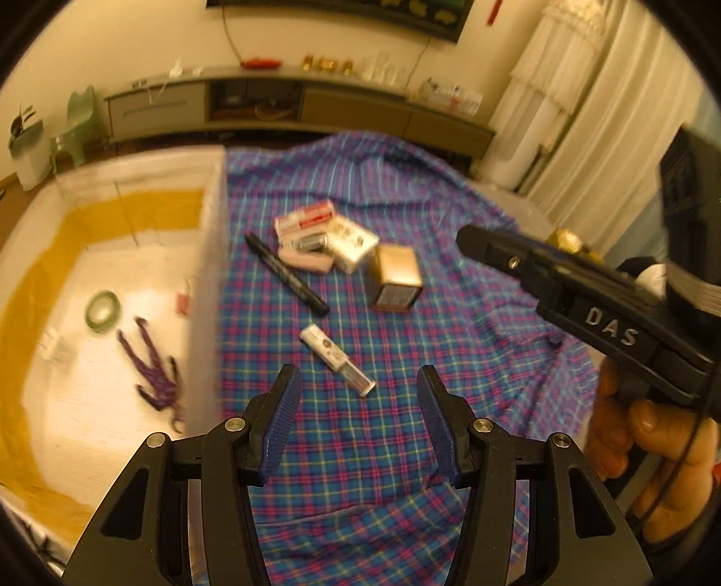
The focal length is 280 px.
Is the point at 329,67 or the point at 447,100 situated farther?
the point at 447,100

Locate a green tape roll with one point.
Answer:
[103, 311]

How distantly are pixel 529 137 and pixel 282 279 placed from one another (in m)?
1.832

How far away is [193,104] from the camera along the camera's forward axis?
955 millimetres

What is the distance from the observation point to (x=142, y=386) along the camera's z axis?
17.8cm

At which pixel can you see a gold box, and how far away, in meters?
(396, 279), 0.265 meters

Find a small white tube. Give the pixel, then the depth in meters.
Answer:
(338,359), 0.240 meters

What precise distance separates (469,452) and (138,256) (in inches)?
14.08

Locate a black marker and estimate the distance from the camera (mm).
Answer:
[288, 275], 279 mm

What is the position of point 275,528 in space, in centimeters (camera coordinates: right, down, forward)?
(-6.3, 17.5, 14.5)

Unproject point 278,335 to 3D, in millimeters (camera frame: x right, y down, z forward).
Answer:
(-76, 39, 250)

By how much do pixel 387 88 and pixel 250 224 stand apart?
1345 mm

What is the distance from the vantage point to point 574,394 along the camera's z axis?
284 mm

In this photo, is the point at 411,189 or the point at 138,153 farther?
the point at 138,153

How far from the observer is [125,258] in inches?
9.58

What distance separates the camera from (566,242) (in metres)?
0.459

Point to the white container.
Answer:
(211, 252)

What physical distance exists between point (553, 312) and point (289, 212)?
344 millimetres

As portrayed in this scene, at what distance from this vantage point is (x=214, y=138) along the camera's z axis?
4.216 ft

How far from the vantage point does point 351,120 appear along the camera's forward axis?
1.235m

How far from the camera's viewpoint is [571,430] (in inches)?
9.91

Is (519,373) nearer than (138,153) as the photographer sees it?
Yes
